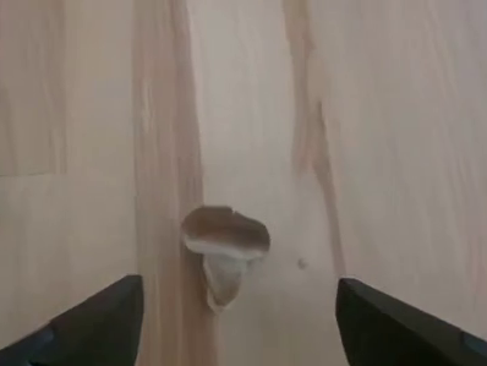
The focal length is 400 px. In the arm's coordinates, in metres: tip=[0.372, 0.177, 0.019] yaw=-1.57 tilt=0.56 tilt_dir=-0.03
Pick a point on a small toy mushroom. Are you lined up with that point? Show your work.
Small toy mushroom: pixel (224, 236)
Spot straight below the gripper: (240, 291)
Error right in the picture ≈ -0.006 m
Error up in the picture ≈ 0.016 m
Picture right, in the arm's axes = (cos(yaw), sin(yaw)) = (cos(-1.57), sin(-1.57)) = (0.001, -1.000)
Picture up, in the arm's axes = (-sin(yaw), cos(yaw)) = (1.000, 0.001)
Move = error right × picture right + error up × picture up = -0.006 × (0.001, -1.000) + 0.016 × (1.000, 0.001) = (0.016, 0.006) m
New position = tip + move = (0.372, 0.177) + (0.016, 0.006) = (0.388, 0.183) m
Distance to move = √(0.016² + 0.006²) = 0.017 m
Lined up (within 0.02 m)? 0.017 < 0.02, so yes
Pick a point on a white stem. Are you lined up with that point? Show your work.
White stem: pixel (224, 268)
Spot straight below the gripper: (240, 291)
Error right in the picture ≈ -0.005 m
Error up in the picture ≈ 0.007 m
Picture right, in the arm's axes = (cos(yaw), sin(yaw)) = (cos(-1.57), sin(-1.57)) = (0.001, -1.000)
Picture up, in the arm's axes = (-sin(yaw), cos(yaw)) = (1.000, 0.001)
Move = error right × picture right + error up × picture up = -0.005 × (0.001, -1.000) + 0.007 × (1.000, 0.001) = (0.007, 0.005) m
New position = tip + move = (0.372, 0.177) + (0.007, 0.005) = (0.379, 0.182) m
Distance to move = √(0.007² + 0.005²) = 0.009 m
Lined up (within 0.02 m)? 0.009 < 0.02, so yes
